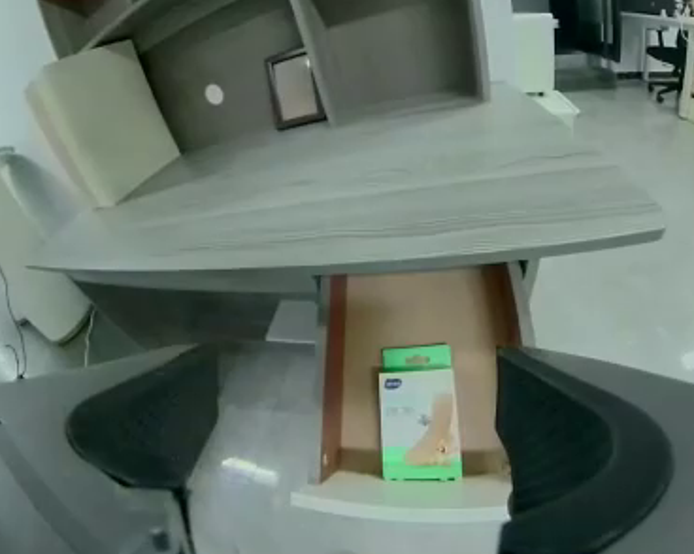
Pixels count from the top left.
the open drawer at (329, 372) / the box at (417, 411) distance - 3.5in
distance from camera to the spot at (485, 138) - 10.3in
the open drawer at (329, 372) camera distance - 10.7in
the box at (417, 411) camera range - 10.2in
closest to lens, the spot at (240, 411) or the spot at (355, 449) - the spot at (355, 449)
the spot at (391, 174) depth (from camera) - 10.3in
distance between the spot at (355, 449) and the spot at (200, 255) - 9.6in
